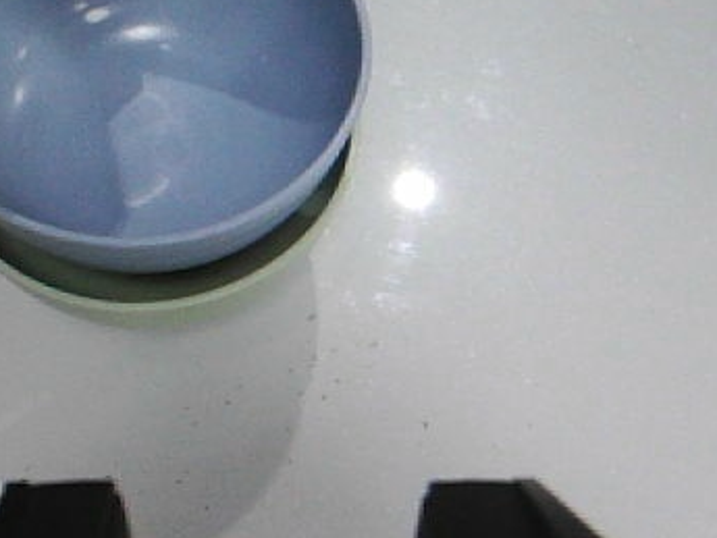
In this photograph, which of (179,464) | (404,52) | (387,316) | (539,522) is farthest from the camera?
(404,52)

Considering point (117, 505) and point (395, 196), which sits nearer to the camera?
point (117, 505)

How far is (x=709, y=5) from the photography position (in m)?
0.441

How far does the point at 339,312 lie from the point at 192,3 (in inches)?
4.73

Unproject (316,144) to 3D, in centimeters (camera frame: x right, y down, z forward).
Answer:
(-1.4, -4.1, 34.0)

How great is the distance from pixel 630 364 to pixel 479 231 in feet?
0.228

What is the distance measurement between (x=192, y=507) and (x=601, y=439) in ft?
0.447

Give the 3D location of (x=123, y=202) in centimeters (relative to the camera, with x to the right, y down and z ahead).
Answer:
(-8.2, -2.3, 35.1)

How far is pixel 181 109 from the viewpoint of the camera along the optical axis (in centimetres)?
36.8

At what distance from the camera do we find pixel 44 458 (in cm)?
32.7

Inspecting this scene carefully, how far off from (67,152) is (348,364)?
0.400ft

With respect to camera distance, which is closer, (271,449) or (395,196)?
(271,449)

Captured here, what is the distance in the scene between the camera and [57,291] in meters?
0.291

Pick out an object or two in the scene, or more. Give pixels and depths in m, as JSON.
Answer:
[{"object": "blue bowl", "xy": [142, 82], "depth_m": 0.366}]

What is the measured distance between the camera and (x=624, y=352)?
14.32 inches

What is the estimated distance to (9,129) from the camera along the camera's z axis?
0.334 m

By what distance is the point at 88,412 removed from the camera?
0.335 m

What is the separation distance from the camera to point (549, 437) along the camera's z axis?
34.7 cm
